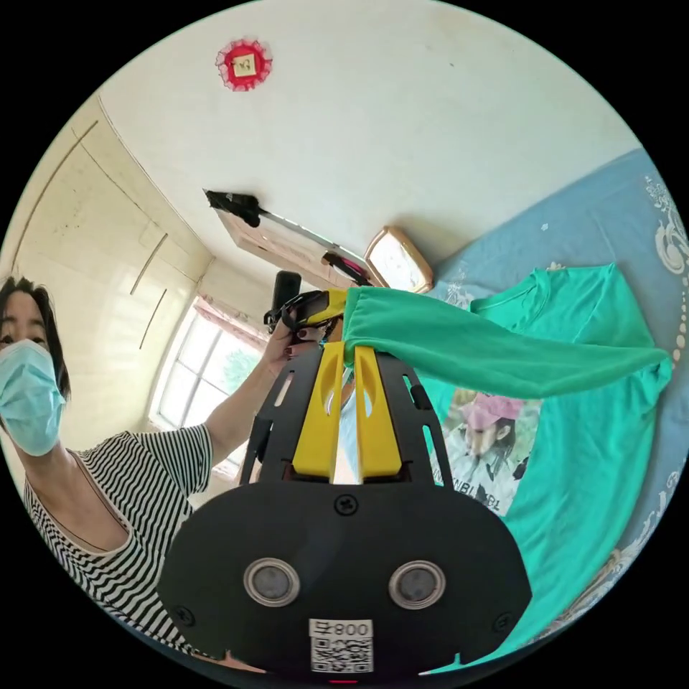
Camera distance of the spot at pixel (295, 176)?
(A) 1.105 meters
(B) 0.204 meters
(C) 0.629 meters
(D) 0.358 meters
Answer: A
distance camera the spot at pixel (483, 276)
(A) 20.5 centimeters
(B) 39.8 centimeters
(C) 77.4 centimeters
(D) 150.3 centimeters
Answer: C
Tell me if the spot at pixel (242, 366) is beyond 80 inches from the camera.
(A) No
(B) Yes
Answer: B
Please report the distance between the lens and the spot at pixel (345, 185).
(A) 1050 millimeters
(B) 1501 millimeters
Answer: A
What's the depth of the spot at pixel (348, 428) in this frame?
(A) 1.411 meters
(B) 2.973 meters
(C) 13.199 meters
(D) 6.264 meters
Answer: A
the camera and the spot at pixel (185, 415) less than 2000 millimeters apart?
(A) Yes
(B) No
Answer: B
